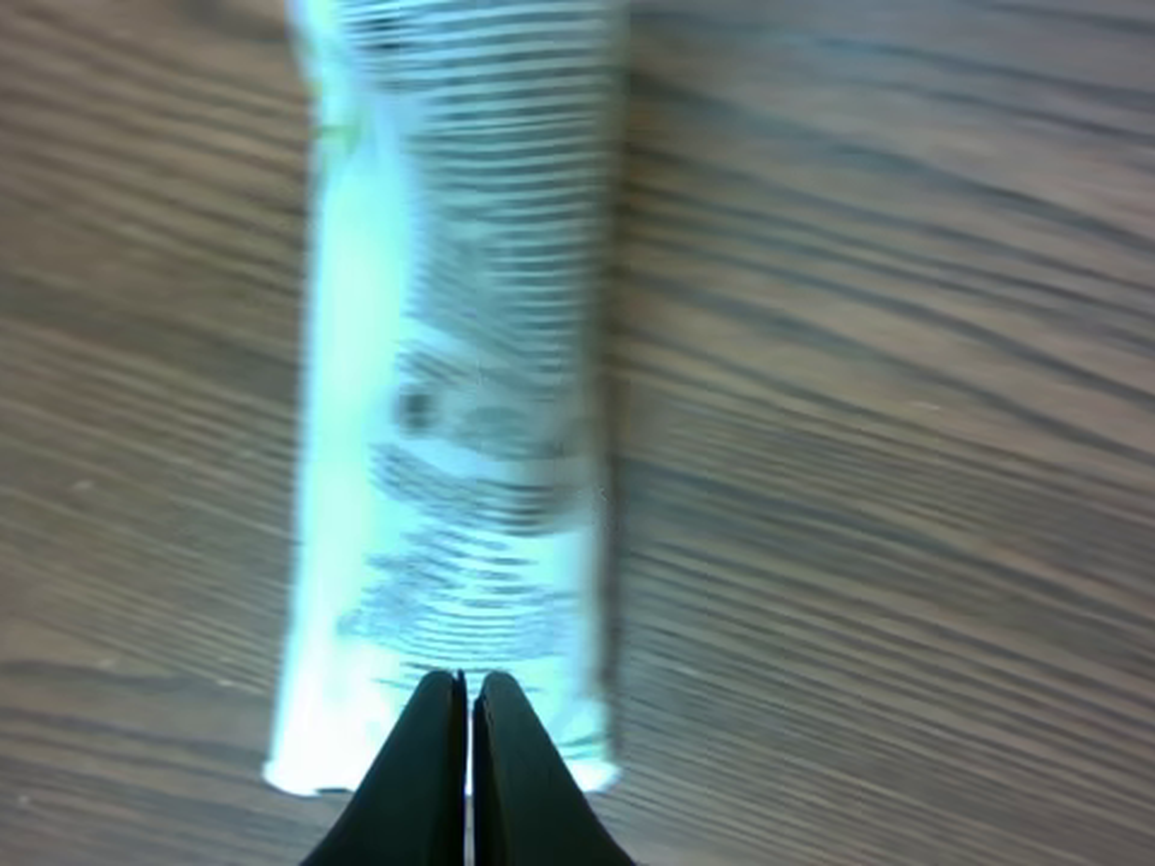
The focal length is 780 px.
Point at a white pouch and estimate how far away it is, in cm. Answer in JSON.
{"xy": [468, 85], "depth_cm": 11.0}
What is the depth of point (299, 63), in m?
0.14
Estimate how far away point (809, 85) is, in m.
0.13
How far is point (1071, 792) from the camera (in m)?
0.16
